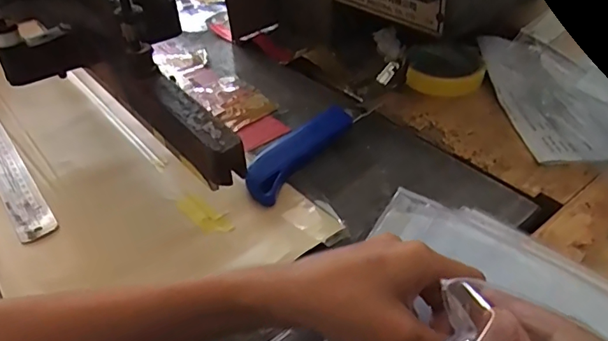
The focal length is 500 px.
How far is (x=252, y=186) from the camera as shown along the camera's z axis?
0.401 metres

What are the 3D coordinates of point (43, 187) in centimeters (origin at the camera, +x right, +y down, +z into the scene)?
(-22.1, 1.5, 42.3)

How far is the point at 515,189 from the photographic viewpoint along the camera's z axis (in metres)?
0.420

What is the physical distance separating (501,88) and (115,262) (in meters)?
0.413

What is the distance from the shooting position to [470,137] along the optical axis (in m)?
0.473

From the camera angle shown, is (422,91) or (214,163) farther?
(422,91)

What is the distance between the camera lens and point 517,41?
0.483 meters

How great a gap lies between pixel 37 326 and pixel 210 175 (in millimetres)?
132

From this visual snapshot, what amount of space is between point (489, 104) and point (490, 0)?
10.4cm

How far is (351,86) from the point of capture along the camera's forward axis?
547 mm

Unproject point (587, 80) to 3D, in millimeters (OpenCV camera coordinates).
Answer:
(242, -77, 424)

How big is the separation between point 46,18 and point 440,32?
1.163 ft

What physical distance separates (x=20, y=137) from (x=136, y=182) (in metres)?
0.148

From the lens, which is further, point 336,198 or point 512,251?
point 336,198

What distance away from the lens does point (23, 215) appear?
1.317 feet

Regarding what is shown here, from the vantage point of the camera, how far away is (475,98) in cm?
52.5

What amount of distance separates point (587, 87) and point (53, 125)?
494 millimetres

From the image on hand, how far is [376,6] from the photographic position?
51.8 centimetres

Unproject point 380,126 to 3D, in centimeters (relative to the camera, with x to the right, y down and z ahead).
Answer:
(7.4, -4.3, 47.9)

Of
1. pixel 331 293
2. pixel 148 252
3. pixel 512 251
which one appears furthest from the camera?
pixel 148 252

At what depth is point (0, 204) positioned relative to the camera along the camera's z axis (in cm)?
40.9

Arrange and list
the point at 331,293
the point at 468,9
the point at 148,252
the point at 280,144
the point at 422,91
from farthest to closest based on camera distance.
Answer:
the point at 422,91 > the point at 468,9 > the point at 280,144 > the point at 148,252 > the point at 331,293

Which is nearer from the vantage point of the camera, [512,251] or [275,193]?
[512,251]
